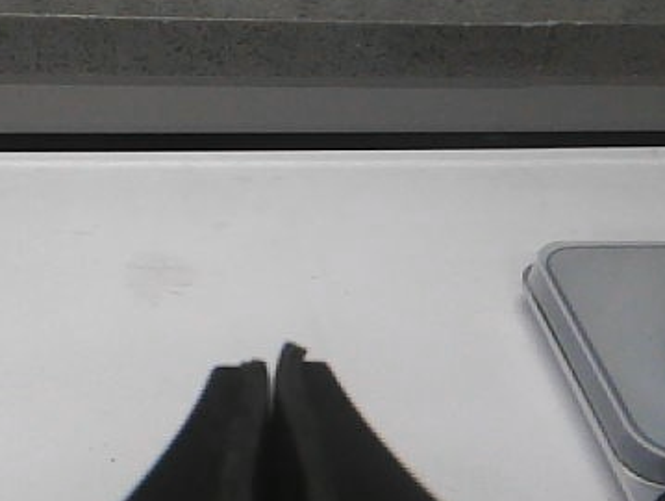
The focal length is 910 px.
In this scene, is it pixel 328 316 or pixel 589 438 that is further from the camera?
pixel 328 316

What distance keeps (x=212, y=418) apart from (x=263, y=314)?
37.1 cm

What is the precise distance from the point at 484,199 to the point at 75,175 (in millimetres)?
254

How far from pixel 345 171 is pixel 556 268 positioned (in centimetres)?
16.3

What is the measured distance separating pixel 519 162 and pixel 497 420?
23.8 cm

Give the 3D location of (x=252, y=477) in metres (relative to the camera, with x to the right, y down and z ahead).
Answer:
(-0.008, 0.022, 0.091)

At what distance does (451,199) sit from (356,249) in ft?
0.283

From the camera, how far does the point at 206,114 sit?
1.869ft

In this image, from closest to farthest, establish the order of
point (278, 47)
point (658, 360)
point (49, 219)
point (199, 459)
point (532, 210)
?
1. point (199, 459)
2. point (658, 360)
3. point (49, 219)
4. point (278, 47)
5. point (532, 210)

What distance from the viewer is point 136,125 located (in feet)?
1.857

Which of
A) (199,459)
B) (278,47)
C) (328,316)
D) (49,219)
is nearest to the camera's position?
(199,459)

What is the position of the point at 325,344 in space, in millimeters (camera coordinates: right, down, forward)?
(-4, 47, 457)

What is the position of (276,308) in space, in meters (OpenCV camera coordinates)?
(-0.029, 0.030, 0.473)

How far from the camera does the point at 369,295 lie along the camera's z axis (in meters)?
0.491

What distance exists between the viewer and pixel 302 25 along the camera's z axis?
534mm

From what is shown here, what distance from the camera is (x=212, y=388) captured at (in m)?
0.108

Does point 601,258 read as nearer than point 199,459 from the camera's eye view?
No

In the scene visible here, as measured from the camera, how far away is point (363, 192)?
570 mm

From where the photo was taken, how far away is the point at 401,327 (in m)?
0.475

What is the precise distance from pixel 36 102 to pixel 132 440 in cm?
24.5

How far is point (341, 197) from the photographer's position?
0.562 m

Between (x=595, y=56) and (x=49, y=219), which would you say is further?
(x=595, y=56)

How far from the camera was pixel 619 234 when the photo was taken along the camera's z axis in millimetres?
567
